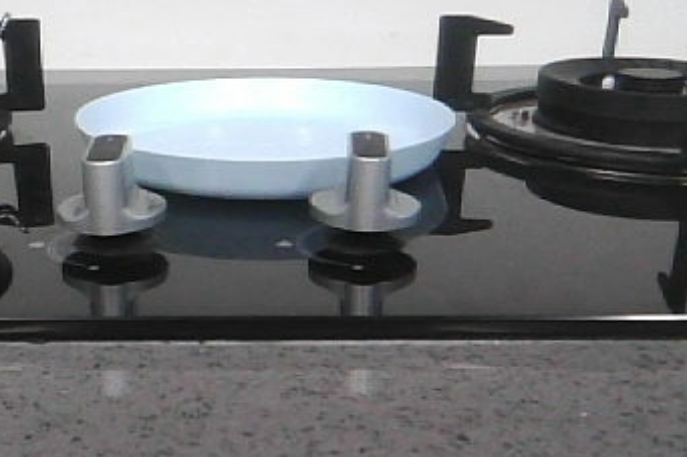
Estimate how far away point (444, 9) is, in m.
0.765
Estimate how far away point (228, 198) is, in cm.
41.8
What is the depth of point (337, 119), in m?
0.553
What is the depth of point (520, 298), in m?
0.850
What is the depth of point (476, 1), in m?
0.766
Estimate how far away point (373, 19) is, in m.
0.770
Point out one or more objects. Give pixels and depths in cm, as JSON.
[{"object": "black glass cooktop", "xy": [224, 268], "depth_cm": 86.1}]
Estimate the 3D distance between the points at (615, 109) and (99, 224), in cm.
27.5
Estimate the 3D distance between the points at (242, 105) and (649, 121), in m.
0.215
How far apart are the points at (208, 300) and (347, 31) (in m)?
0.253
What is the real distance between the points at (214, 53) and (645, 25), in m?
0.335
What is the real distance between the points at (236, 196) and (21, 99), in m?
0.188
